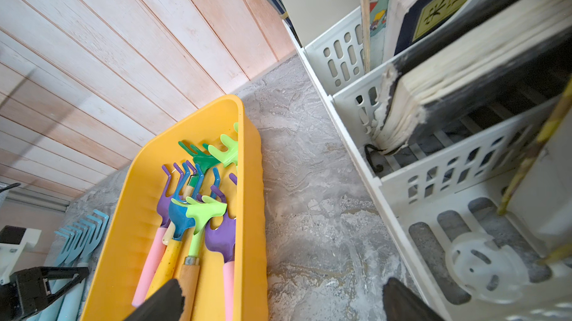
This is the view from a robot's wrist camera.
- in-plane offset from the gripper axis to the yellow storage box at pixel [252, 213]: Left by 3 cm; down by 4 cm.
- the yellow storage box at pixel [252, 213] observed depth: 21 cm.
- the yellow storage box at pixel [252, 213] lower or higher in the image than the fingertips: Higher.
